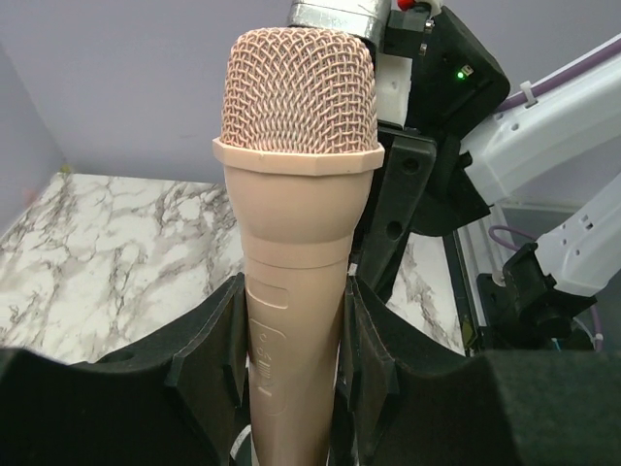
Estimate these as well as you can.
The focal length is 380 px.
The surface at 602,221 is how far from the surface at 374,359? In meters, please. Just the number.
0.377
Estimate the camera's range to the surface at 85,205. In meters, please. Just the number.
0.657
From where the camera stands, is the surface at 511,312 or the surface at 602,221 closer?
surface at 602,221
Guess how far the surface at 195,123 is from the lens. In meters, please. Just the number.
0.663
